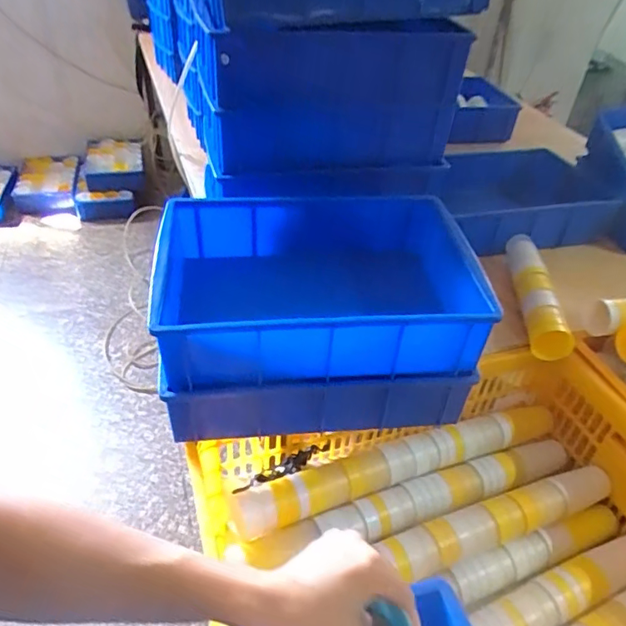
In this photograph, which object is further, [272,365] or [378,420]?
[378,420]

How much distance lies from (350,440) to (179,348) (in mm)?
404

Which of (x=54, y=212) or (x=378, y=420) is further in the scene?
(x=54, y=212)

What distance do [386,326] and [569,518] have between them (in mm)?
473

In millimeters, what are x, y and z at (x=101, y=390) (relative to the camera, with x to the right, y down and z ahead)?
(-686, 253, 1703)

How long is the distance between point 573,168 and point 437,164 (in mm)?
466

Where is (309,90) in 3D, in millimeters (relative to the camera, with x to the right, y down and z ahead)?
(-6, -368, 866)

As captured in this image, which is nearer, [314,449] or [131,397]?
[314,449]

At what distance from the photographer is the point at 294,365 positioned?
62.9cm

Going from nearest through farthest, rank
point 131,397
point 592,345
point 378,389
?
1. point 378,389
2. point 592,345
3. point 131,397

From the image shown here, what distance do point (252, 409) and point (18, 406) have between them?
57.49 inches

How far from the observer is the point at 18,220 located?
2261mm

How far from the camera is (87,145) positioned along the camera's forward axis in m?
2.370

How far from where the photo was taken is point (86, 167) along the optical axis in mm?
2371

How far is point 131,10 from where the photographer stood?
6.895 ft

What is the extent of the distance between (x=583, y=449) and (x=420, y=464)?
28.1 cm

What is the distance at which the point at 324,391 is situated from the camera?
2.119 feet

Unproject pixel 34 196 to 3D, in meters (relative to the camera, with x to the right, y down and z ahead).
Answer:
(-1.238, -0.520, 2.328)

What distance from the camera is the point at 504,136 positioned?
5.030 ft

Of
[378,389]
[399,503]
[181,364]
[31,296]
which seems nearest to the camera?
[181,364]

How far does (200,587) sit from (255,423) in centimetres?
33.4

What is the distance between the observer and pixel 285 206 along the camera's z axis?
0.769 meters

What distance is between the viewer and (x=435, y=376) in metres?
0.655
